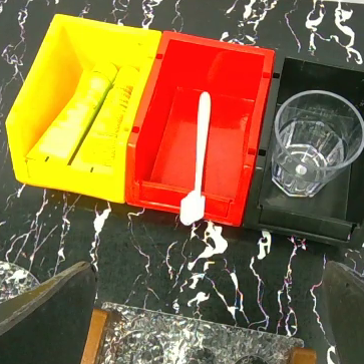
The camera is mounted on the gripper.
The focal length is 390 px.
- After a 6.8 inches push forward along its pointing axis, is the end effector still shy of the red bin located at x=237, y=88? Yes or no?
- Yes.
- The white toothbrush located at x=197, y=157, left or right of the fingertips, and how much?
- 1.6 centimeters to the left.
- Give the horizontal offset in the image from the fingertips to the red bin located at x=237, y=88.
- 2.8 centimeters to the right.
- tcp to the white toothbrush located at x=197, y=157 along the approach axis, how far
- 23.5 centimeters.
